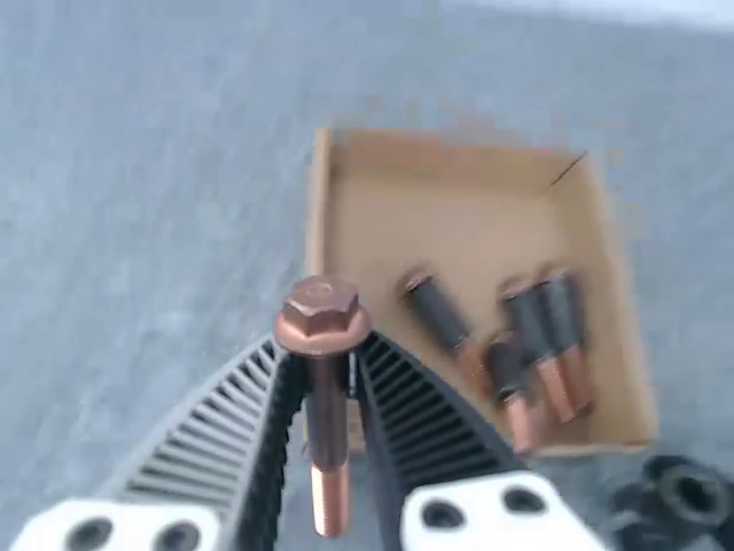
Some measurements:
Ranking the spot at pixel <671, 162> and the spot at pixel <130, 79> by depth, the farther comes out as the spot at pixel <671, 162>.
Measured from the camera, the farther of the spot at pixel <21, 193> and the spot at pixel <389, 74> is the spot at pixel <389, 74>.
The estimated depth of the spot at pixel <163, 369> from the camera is 23.3 centimeters.
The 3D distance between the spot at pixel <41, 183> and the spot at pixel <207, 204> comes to 8.0 centimeters.
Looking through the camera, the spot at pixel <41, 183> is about 25.9 centimeters away.
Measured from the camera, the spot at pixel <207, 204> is 26.9 centimeters away.
